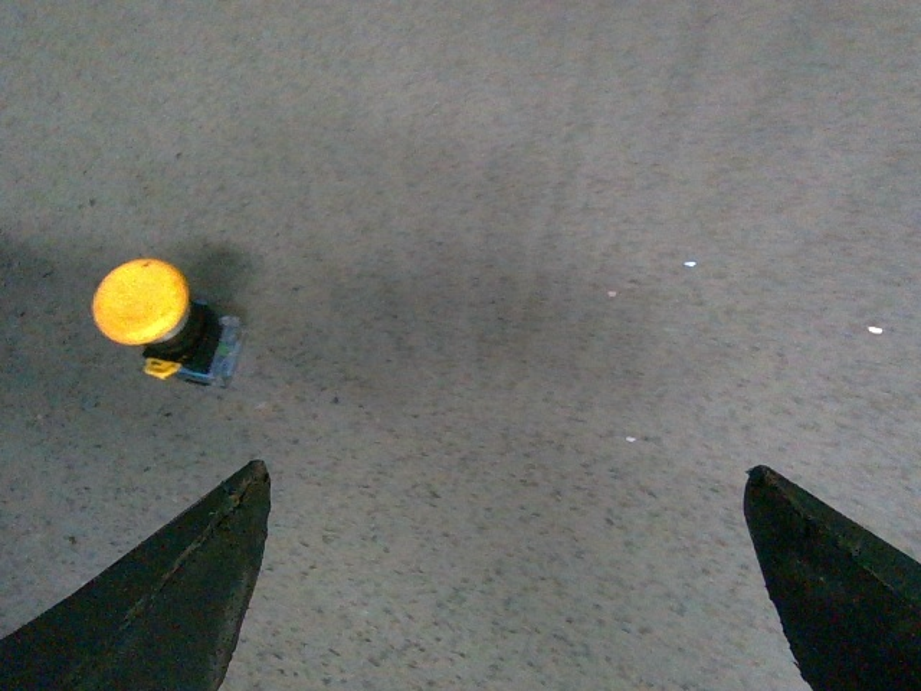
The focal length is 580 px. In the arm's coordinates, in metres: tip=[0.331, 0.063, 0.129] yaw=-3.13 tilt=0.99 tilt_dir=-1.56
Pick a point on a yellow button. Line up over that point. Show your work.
Yellow button: pixel (141, 298)
Going straight down, the gripper lands at: (474, 580)
Offset right in the image ≈ -0.141 m
Offset up in the image ≈ 0.100 m
Image right, in the arm's axes = (cos(yaw), sin(yaw)) = (cos(-3.13), sin(-3.13)) = (-1.000, -0.012)
Image up, in the arm's axes = (-sin(yaw), cos(yaw)) = (0.012, -1.000)
Move = offset right × image right + offset up × image up = -0.141 × (-1.000, -0.012) + 0.100 × (0.012, -1.000) = (0.142, -0.098) m
New position = tip + move = (0.331, 0.063) + (0.142, -0.098) = (0.473, -0.035) m
Distance to move = √(0.142² + (-0.098)²) = 0.173 m
Lined up already (within 0.02 m)? 0.173 ≥ 0.02, so no
